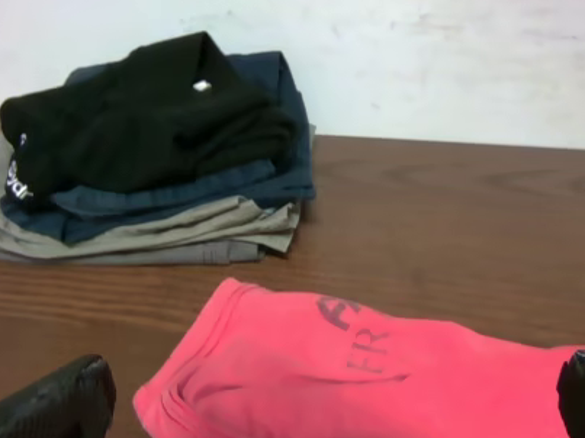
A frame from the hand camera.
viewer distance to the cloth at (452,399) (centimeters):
27.7
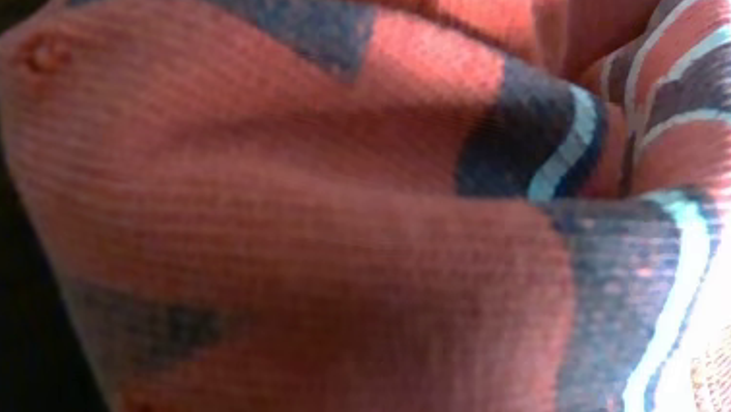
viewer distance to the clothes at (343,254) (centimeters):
5.3
